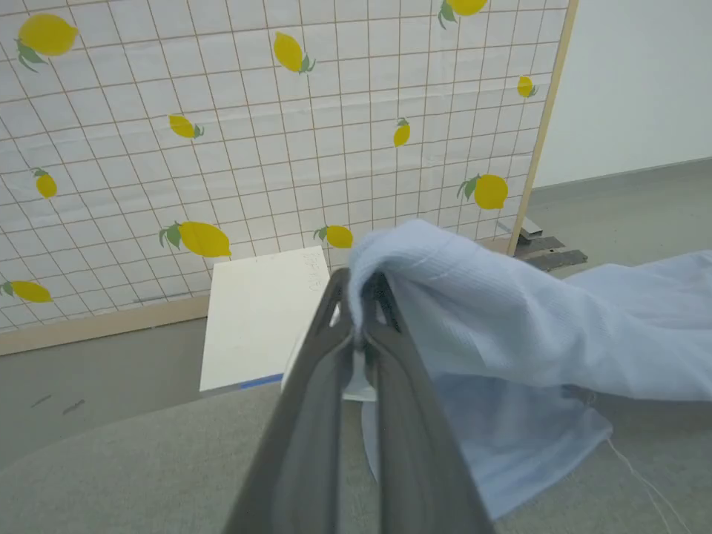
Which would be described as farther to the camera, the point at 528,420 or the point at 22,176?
the point at 22,176

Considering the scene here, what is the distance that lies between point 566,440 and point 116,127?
2.091ft

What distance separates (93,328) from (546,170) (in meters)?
1.15

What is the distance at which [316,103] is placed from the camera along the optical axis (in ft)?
1.84

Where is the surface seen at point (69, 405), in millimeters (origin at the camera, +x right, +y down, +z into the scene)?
(-527, 255, 641)

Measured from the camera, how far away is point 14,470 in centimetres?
23.9

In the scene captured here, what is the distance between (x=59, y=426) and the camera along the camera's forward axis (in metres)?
0.61

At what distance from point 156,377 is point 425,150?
0.66 m

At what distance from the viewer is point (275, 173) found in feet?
2.02

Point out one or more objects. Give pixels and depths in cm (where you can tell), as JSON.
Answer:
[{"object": "garment", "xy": [538, 327]}, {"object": "lemon-patterned grid screen", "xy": [167, 133], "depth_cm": 53.3}]

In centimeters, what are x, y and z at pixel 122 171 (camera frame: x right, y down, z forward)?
(-36.9, -15.1, 55.1)

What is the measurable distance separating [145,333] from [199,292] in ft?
0.51

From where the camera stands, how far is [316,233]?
2.342 feet

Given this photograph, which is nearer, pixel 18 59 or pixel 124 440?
pixel 124 440

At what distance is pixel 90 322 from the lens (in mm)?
712

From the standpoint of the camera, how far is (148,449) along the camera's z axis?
0.23 meters

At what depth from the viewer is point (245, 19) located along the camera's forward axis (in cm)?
47.0

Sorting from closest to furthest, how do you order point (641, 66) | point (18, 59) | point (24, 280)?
point (18, 59), point (24, 280), point (641, 66)
